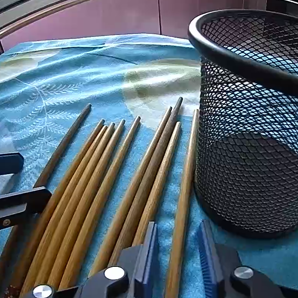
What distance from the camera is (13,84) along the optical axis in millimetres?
289

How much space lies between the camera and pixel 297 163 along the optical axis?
0.242 ft

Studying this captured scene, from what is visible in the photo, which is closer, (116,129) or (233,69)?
(233,69)

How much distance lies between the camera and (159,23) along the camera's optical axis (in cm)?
104.5

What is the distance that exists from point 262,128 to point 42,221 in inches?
5.37

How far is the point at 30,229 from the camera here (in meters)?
0.14

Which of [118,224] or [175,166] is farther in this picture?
[175,166]

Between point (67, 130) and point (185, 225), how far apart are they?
13.4cm

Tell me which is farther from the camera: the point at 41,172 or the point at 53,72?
the point at 53,72

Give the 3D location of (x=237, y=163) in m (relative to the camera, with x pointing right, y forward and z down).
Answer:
(0.035, 0.090, 0.006)

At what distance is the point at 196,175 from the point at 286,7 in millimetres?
2276

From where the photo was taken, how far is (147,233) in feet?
0.35

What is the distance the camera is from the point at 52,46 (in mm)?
373

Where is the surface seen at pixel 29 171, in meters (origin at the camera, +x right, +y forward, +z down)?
(-0.098, 0.174, 0.016)

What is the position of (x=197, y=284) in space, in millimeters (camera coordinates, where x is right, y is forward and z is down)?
(23, 102, 68)

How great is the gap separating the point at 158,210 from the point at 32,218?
3.44 inches

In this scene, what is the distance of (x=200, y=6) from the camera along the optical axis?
121.2 centimetres

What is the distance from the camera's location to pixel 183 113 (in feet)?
0.64

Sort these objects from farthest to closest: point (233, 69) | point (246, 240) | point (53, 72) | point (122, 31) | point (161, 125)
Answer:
point (122, 31), point (53, 72), point (161, 125), point (246, 240), point (233, 69)

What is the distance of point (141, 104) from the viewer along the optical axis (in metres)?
0.21

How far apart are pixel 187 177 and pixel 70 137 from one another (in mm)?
106

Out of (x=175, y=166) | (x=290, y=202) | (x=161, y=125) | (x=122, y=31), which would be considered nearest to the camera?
(x=290, y=202)

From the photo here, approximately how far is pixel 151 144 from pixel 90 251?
85mm
